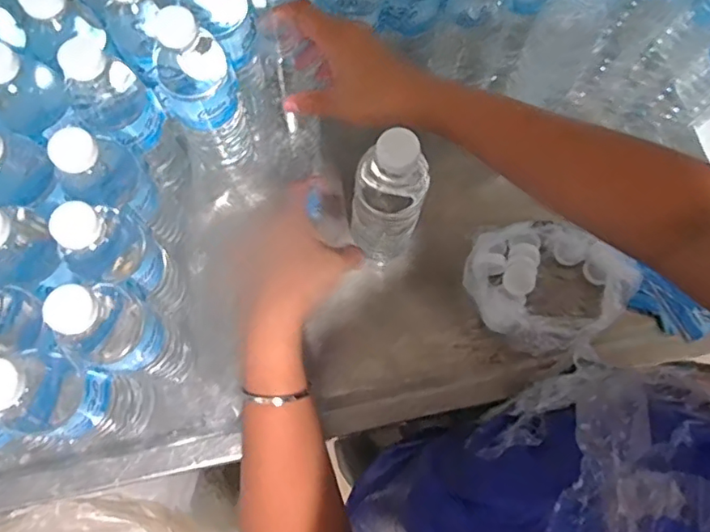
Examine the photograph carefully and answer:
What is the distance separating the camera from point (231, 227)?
0.602 metres

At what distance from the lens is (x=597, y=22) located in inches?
17.88

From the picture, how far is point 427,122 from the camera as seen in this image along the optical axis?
1.349 ft

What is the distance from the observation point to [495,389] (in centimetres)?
54.0

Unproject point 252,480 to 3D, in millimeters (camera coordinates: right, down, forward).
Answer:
(-70, 147, 373)

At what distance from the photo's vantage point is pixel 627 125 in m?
0.632

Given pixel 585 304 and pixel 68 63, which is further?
pixel 585 304

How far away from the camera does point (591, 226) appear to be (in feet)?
1.342

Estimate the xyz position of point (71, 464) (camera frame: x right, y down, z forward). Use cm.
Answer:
(-26.3, 18.4, 50.5)

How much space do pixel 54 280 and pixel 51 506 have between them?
0.232 meters

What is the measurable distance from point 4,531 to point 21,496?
3.4 cm

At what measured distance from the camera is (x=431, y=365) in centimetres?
54.0

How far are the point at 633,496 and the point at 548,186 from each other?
23.0 cm

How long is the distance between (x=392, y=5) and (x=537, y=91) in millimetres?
169

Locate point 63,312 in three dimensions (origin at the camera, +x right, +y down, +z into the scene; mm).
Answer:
(-186, 30, 347)

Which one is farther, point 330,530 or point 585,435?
point 330,530

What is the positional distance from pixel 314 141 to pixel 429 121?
21.0cm

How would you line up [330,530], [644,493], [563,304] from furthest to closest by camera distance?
[563,304] → [330,530] → [644,493]

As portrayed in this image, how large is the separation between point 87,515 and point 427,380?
1.153 feet

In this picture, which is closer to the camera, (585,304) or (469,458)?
(469,458)

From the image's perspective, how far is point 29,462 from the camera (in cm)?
50.6

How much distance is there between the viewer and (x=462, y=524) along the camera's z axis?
0.995 ft

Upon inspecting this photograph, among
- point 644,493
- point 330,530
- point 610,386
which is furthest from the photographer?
point 330,530
